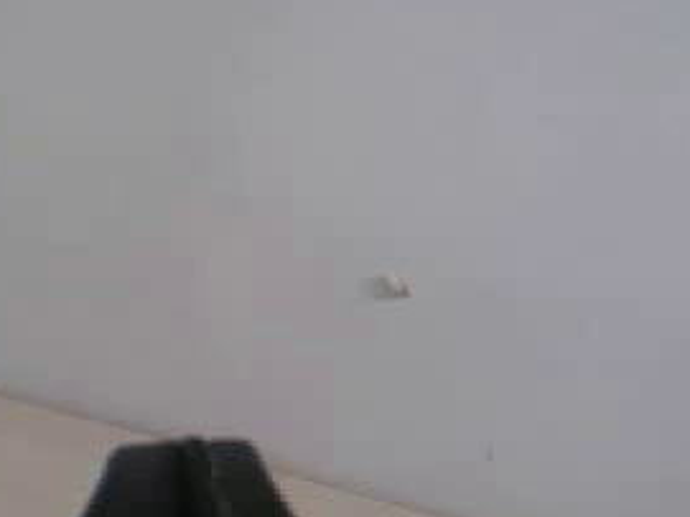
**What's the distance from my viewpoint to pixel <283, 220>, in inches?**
Approximately 27.5 inches.

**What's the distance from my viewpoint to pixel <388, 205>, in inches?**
Approximately 27.7 inches.

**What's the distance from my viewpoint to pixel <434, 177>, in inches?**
Approximately 27.6 inches.

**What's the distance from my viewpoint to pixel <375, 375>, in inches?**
Approximately 29.0 inches.

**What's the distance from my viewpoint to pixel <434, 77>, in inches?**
Approximately 26.8 inches.

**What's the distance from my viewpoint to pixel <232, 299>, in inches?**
Approximately 28.0 inches.

